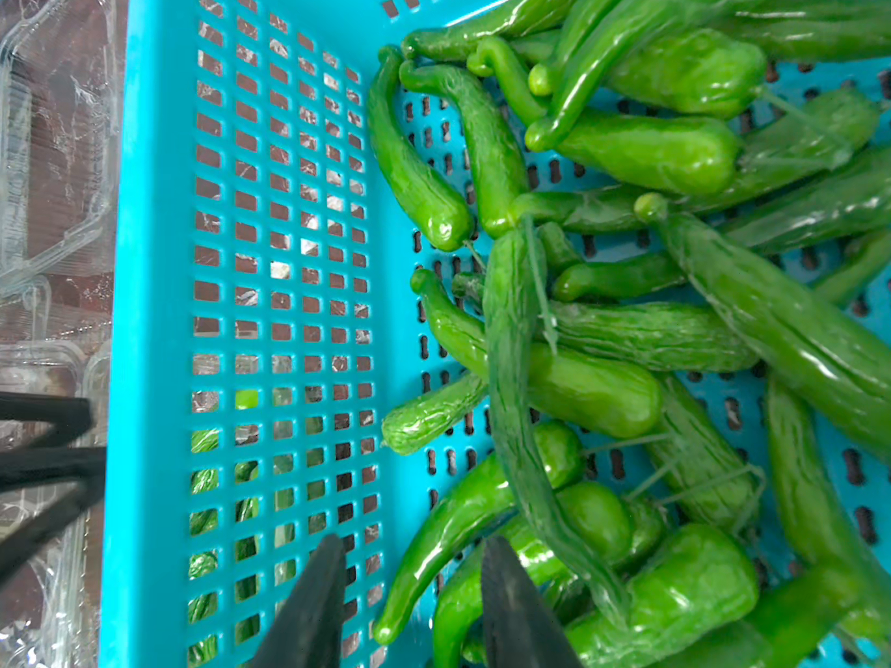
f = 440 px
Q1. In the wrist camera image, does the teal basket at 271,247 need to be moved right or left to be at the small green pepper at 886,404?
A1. Right

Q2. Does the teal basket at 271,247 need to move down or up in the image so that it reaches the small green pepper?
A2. Down

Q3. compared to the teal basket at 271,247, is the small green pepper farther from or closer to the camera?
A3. Closer

